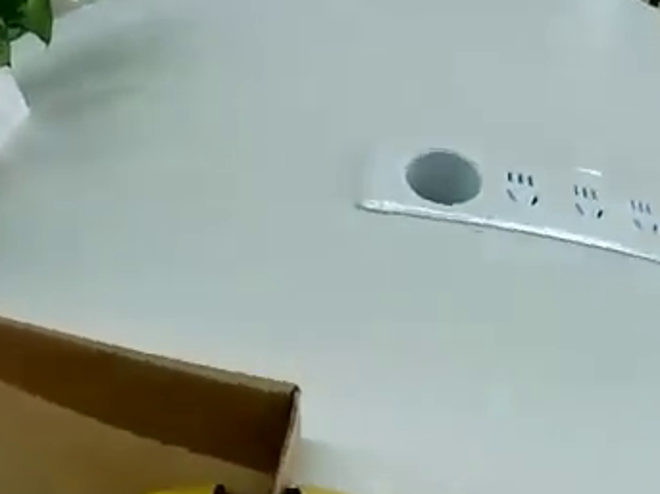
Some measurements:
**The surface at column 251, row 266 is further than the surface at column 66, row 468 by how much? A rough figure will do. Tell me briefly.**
8 centimetres more distance.

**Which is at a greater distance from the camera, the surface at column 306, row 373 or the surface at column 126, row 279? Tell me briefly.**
The surface at column 126, row 279 is deeper.

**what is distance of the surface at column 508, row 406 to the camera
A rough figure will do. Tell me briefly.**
Close to 14 centimetres.

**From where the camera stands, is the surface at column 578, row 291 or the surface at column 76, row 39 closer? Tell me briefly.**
That would be the surface at column 578, row 291.

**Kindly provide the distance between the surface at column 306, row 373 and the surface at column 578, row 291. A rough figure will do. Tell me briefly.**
Around 13 centimetres, point to point.

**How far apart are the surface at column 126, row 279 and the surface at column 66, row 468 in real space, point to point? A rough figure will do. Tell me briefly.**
Just about 11 centimetres.

